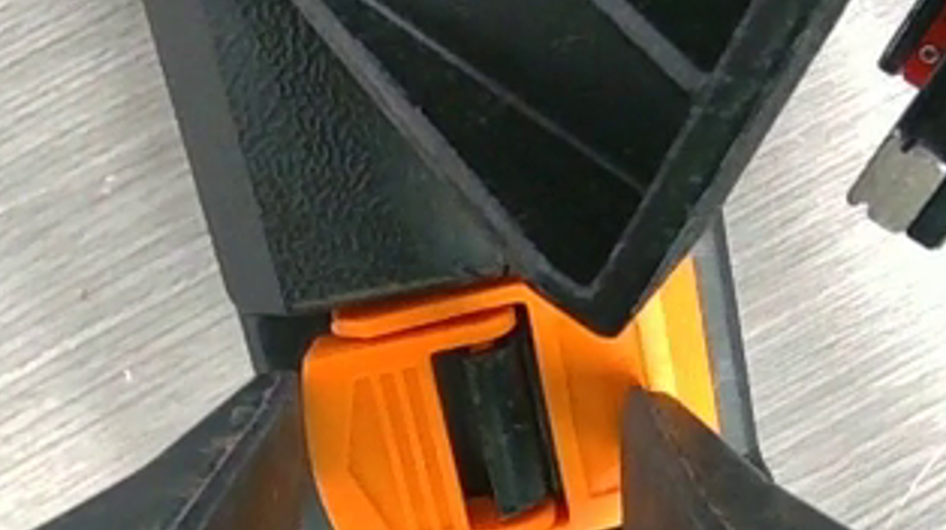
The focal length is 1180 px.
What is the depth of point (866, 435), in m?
0.327
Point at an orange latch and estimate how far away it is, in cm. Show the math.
Position in the image: (390, 462)
Endpoints: (313, 454), (714, 386)
Apparent span = sqrt((714 - 313)^2 + (454 - 386)^2) = 407 px
Actual span: about 5.1 cm
Distance = focal length * actual span / apparent span = 1180 * 5.1 / 407 = 14.8 cm
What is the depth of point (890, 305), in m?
0.317
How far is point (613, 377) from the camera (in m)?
0.147
